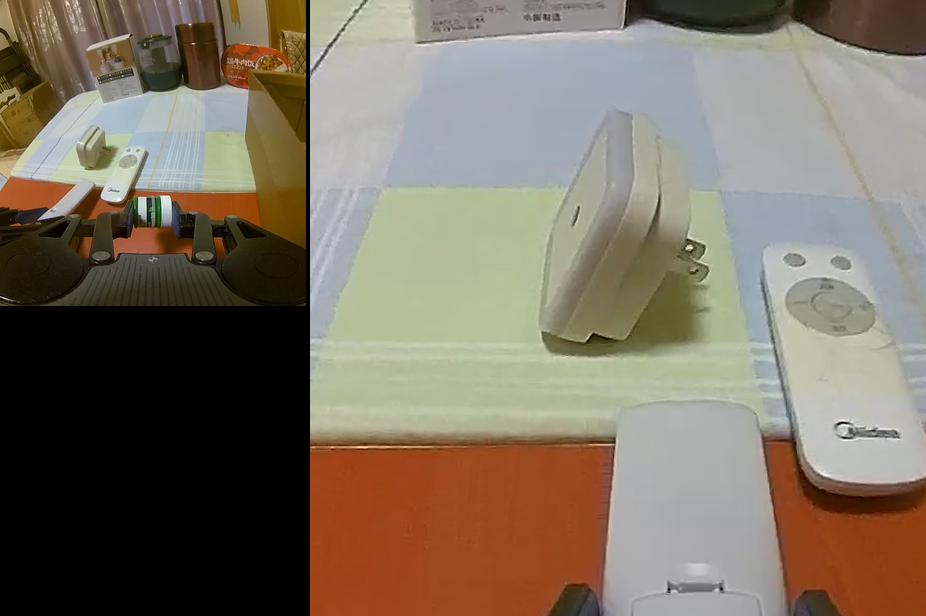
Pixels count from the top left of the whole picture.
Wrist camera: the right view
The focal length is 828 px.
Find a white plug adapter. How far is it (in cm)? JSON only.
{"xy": [611, 236], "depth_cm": 24.0}
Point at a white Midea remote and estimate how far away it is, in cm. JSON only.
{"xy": [843, 357], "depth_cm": 26.6}
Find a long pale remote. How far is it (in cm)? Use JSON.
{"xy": [694, 589], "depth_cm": 14.4}
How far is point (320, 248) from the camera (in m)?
0.295
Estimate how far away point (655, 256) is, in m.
0.248
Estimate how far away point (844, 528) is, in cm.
23.6
